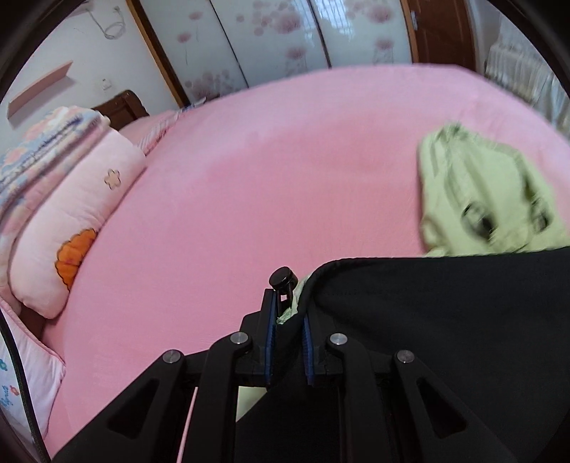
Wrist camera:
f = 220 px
Can you tell how far the spot at column 452, row 358 is from the camera? (in millimetres) Leave out the unit. Answer: 89
Distance of the spot at column 273, row 267 relative to the spot at column 452, row 358? (in millimetres) Leave out the unit. Answer: 187
Give the 3D distance separating the spot at column 173, row 312 and the spot at column 430, row 209. (in millimetres) Leave out the unit. Answer: 308
Depth reading at the spot at column 273, row 267? (in millimetres) Leave out the unit. Answer: 232
